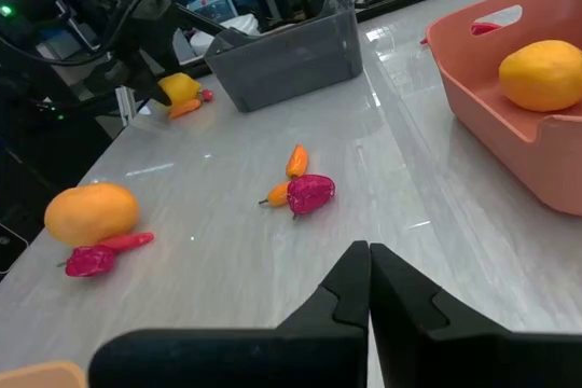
### Along the line the hand is pointing, how far ahead of the fingertips does the yellow fruit at (546, 70) lie?
18.7 cm

### In the image from the wrist camera, what shift lines the gripper up on the yellow fruit at (546, 70)?
Right: 14.9 cm, then up: 5.2 cm

